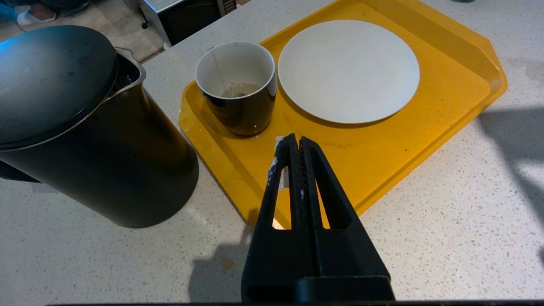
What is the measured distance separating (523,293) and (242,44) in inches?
15.83

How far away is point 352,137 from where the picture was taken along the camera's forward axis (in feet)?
1.211

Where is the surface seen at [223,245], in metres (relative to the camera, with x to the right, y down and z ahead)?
(-0.055, 0.101, 0.307)

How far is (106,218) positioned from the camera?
327 mm

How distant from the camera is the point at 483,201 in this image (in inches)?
12.53

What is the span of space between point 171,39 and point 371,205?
1594 millimetres

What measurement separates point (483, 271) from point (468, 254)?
0.065 ft

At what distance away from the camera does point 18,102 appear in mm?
190

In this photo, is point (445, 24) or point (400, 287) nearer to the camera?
point (400, 287)

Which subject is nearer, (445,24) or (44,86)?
(44,86)

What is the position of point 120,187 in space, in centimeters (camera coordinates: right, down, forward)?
(-14.0, 3.1, 25.2)

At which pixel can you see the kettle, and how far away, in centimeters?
(85, 128), 19.3 centimeters

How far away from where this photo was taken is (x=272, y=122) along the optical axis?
15.19 inches

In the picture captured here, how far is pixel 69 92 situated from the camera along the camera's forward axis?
0.194 m

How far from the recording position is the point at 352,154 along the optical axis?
35.7 cm

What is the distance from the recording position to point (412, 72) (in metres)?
0.395

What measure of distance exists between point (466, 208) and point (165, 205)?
346 millimetres

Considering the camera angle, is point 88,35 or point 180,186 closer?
point 88,35
